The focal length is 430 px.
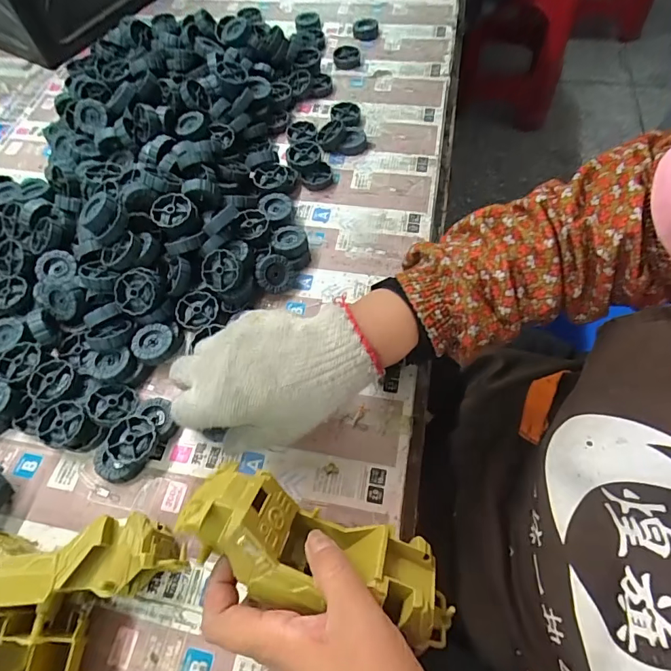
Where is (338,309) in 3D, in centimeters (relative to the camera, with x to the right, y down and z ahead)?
(0.2, -1.9, 31.4)

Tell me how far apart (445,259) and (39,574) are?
34.0 cm

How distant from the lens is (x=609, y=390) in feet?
0.845

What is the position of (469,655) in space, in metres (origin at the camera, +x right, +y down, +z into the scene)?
(0.109, 0.259, 0.348)

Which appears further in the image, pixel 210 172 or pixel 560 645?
pixel 210 172

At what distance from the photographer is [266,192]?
48.6cm

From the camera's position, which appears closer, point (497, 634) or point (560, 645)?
point (560, 645)

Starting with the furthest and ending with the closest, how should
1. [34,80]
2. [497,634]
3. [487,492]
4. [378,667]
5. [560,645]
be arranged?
1. [34,80]
2. [487,492]
3. [497,634]
4. [560,645]
5. [378,667]

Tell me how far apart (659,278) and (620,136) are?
1.616m

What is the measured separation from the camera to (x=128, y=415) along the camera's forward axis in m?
0.371

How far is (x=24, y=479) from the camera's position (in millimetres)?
365

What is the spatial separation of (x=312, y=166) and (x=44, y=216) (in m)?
0.292

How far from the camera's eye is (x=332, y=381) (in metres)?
0.295

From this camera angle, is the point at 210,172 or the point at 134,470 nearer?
the point at 134,470

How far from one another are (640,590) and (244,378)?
0.837ft

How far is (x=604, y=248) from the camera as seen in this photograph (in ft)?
0.935

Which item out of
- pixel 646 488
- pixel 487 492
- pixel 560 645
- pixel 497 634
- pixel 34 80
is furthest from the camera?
pixel 34 80

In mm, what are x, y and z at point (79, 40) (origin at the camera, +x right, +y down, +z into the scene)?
(-384, -443, 646)

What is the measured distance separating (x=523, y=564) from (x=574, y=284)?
0.711 feet

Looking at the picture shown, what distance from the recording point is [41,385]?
38.2 centimetres

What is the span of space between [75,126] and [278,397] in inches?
18.02

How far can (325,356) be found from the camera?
0.974ft

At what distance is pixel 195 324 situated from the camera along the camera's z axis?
41.4 cm
